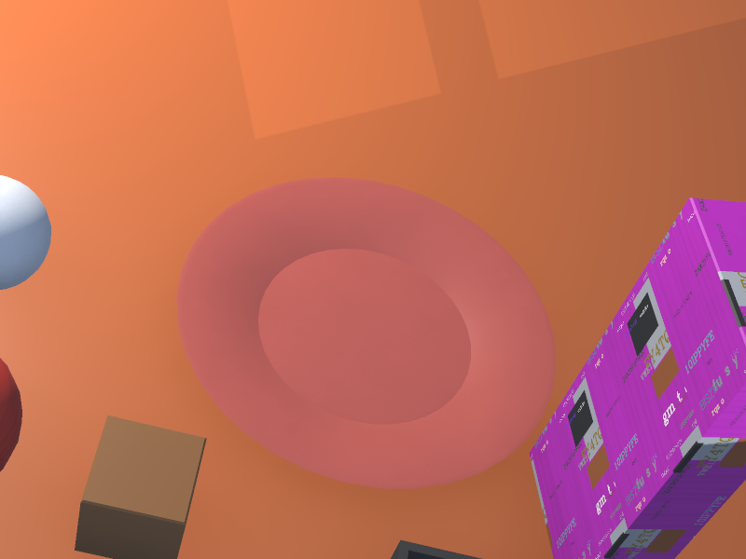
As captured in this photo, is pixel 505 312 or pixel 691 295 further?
pixel 505 312

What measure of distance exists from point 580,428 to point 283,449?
0.139 meters

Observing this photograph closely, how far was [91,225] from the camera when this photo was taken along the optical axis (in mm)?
663

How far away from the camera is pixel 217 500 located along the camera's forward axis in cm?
57.6

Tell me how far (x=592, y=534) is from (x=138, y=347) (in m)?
0.238

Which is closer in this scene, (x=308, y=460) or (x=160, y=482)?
(x=160, y=482)

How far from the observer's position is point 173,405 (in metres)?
0.604

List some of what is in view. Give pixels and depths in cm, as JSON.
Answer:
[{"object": "plate", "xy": [366, 333], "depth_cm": 65.6}]

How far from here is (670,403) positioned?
499 mm

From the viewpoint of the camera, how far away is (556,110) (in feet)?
2.688

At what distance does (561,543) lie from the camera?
59.1 centimetres

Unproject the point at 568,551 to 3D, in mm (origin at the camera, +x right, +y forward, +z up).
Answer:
(91, 583, -127)

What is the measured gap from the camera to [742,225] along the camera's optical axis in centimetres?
48.9

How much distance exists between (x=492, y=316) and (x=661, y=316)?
0.176m

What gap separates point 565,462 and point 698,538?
92mm

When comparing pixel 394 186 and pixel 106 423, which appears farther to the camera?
pixel 394 186

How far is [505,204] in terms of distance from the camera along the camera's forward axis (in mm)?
750

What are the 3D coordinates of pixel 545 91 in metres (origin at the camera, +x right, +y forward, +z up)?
(0.115, 0.829, 0.125)
